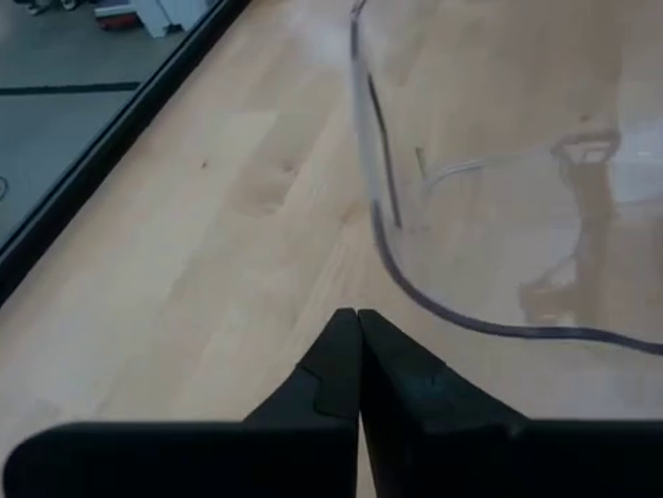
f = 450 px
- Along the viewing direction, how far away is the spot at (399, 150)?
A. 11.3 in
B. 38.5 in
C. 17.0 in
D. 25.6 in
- A.
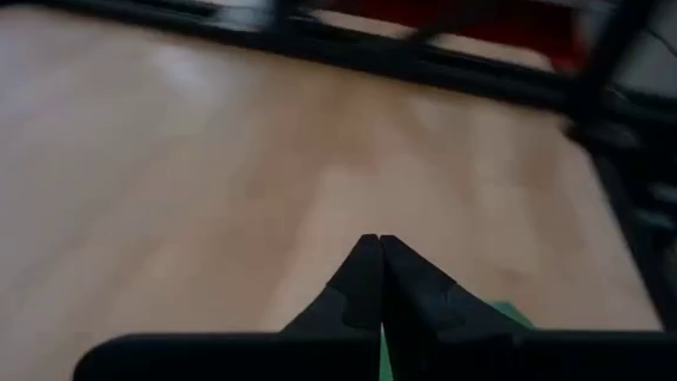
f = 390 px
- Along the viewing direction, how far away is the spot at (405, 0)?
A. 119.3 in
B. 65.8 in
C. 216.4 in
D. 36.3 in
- B.
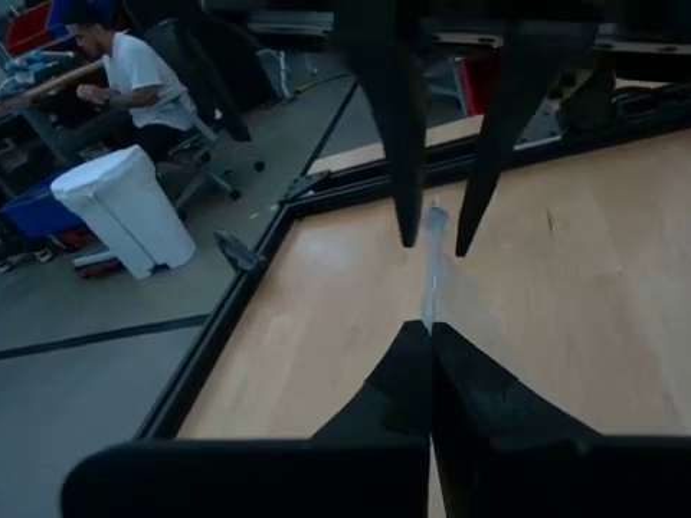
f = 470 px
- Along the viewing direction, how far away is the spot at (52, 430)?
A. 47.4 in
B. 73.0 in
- B.
